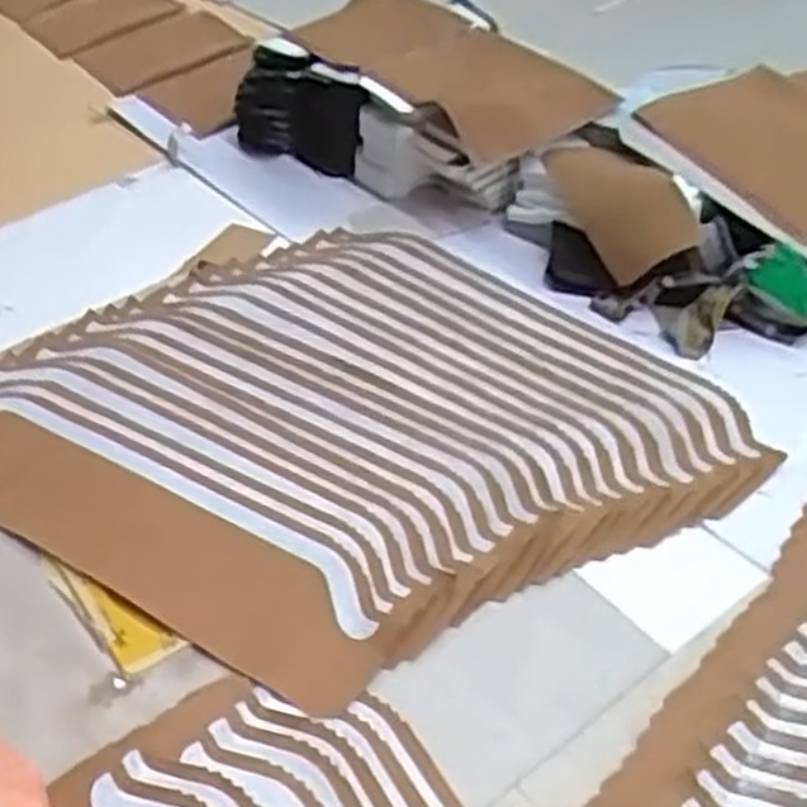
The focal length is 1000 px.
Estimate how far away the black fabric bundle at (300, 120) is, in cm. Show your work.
Edge pixels: (234, 100), (362, 139)
Actual size ≈ 12.5 cm
Size in the image = √((362 − 234)² + (139 − 100)²) = 134 px
Distance = focal length × actual size / size in the image = 1000 × 12.5 / 134 = 93.3 cm
